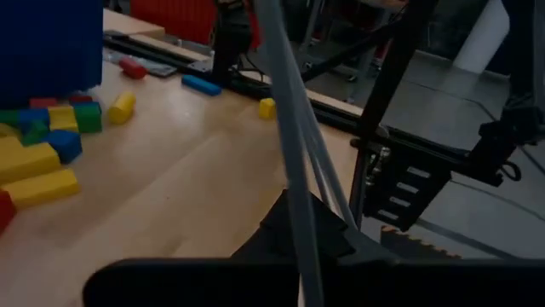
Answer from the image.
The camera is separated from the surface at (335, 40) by 3244 mm.
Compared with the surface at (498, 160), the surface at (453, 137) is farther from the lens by 2132 mm.
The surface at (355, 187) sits 446 mm from the camera.
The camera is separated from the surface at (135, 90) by 547 mm.
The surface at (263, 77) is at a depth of 713 mm.
